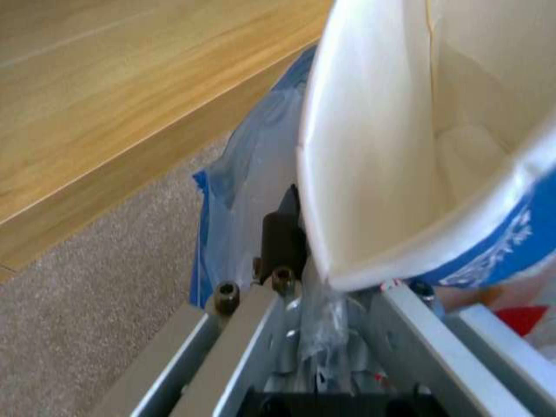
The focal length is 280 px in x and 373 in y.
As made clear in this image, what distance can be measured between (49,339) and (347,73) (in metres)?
0.38

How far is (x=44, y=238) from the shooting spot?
0.31m

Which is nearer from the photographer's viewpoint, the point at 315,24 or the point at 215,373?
the point at 215,373

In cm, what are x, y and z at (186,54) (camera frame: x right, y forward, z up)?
(-12.0, 37.8, 15.6)

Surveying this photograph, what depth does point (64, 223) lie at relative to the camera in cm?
31.9

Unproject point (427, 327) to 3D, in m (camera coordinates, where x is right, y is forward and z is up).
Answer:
(0.040, 0.075, -0.024)

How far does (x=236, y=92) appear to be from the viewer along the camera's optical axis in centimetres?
39.1

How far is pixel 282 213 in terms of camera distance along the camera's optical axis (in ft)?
0.41

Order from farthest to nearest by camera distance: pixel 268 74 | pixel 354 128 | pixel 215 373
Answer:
pixel 268 74 → pixel 354 128 → pixel 215 373

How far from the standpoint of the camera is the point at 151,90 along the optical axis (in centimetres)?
34.4

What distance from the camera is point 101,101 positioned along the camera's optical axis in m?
0.32

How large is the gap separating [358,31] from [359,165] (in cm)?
4.1

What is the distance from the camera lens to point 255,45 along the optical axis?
1.380 ft

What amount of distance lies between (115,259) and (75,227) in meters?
0.05

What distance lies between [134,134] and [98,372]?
0.671 feet

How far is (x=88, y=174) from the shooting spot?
293mm

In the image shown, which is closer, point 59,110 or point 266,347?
point 266,347

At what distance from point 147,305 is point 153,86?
0.667ft

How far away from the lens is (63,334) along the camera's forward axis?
31.7cm

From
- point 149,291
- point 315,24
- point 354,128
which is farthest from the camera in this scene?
point 315,24

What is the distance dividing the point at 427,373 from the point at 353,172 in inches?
2.50

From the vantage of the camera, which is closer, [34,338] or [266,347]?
[266,347]

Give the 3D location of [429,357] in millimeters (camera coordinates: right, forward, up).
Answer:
(38, 69, -27)
